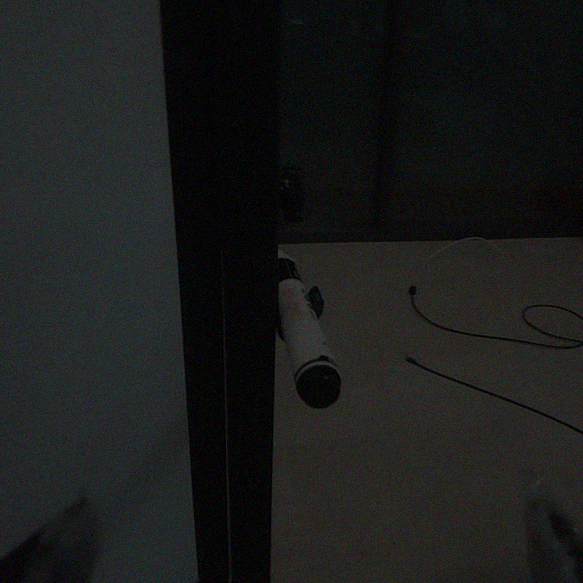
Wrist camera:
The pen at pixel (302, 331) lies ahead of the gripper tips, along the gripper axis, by 0.10 m.
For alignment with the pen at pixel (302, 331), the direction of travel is left.
